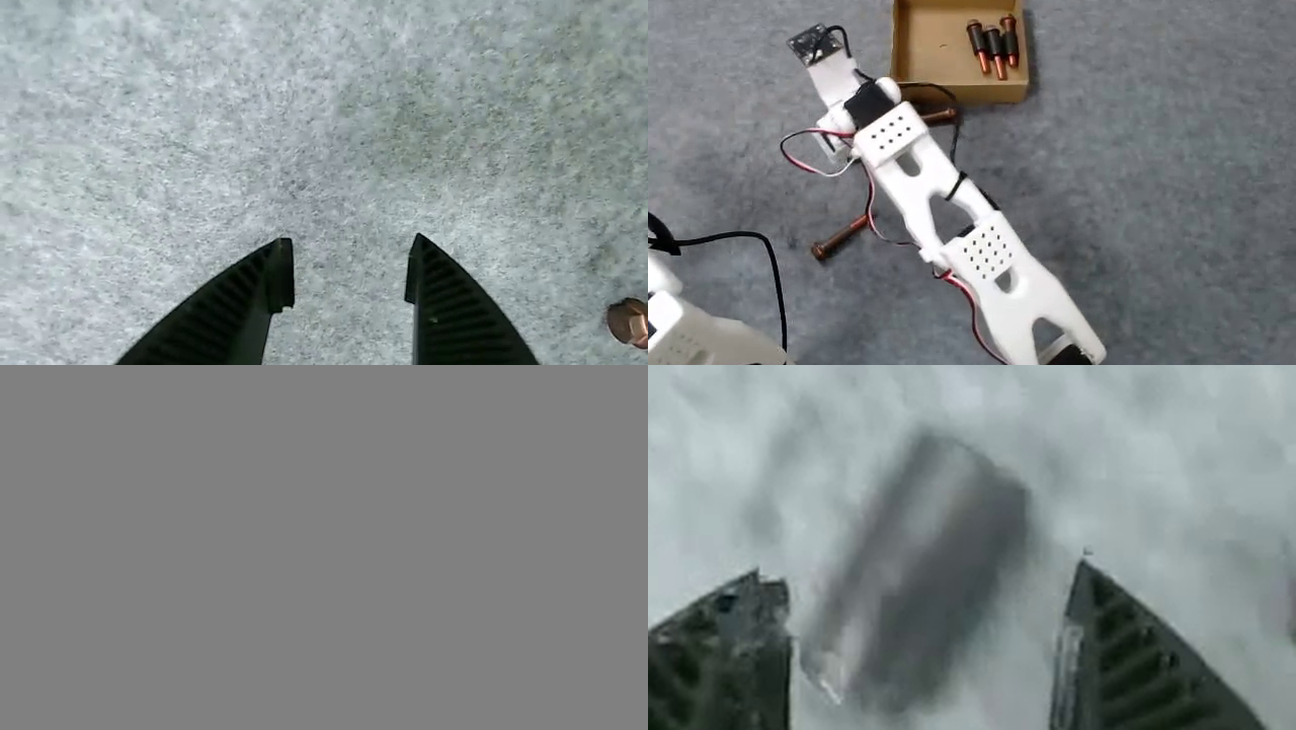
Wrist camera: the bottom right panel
How long do you think the dark sleeve at 932,528 is (cm)? Format: JSON
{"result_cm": 3.8}
Before the grasp: does the dark sleeve at 932,528 fit within a 4 centimetres grip aperture? Format: JSON
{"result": true}
Estimate how far from the lens the dark sleeve at 932,528 is. Report lengths in cm. Format: JSON
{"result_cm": 14.5}
